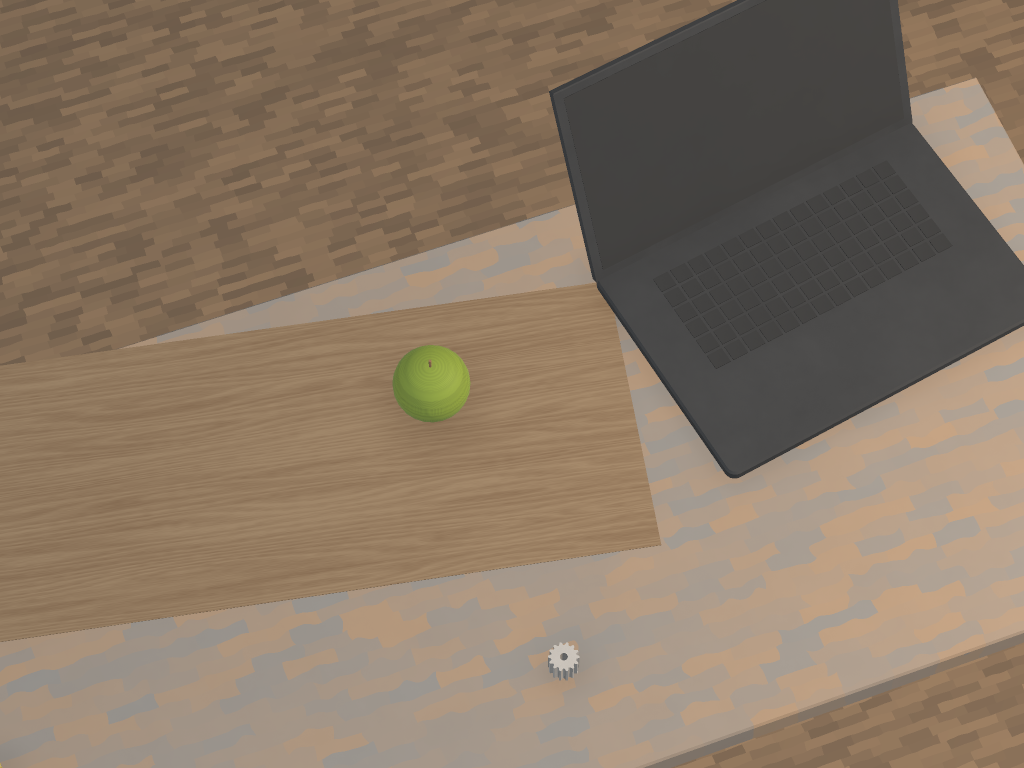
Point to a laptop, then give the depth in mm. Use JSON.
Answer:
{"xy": [779, 221], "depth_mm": 2495}

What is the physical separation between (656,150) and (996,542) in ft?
1.540

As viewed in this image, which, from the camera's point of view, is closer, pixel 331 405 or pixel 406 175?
pixel 331 405

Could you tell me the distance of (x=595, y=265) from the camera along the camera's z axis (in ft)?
8.054

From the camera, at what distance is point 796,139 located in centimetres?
248.9

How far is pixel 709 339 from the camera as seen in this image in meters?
2.435

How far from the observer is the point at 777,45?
2416mm

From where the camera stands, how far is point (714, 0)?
3.570 metres

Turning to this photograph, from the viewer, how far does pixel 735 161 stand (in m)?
2.467

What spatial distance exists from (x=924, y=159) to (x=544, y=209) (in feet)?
3.124

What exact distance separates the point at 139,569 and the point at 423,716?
29.0 centimetres

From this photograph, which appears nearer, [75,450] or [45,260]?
[75,450]

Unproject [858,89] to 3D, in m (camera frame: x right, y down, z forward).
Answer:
(0.328, -0.279, 2.493)

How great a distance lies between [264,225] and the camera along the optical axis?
3.403m

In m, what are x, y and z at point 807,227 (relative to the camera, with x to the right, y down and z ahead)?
(0.280, -0.148, 2.492)

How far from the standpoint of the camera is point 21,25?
3.556 meters

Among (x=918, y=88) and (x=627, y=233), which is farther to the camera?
(x=918, y=88)

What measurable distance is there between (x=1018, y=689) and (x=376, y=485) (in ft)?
3.434
